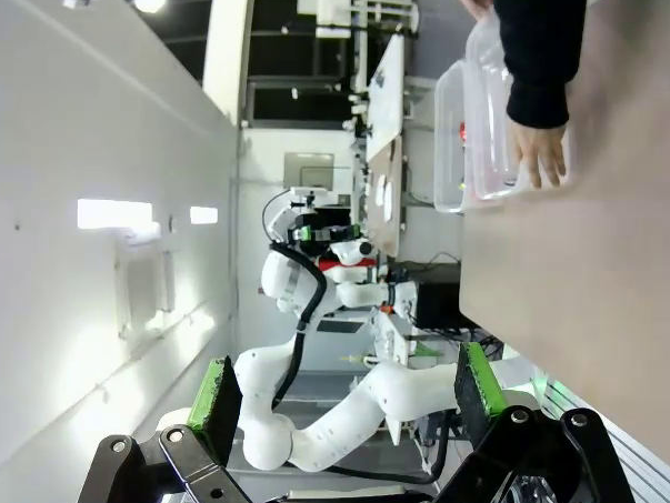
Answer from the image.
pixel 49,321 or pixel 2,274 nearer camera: Pixel 2,274
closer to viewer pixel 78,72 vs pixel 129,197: Pixel 78,72
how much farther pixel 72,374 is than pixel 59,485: 0.3 m
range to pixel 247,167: 5.4 m
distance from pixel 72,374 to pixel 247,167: 4.1 m
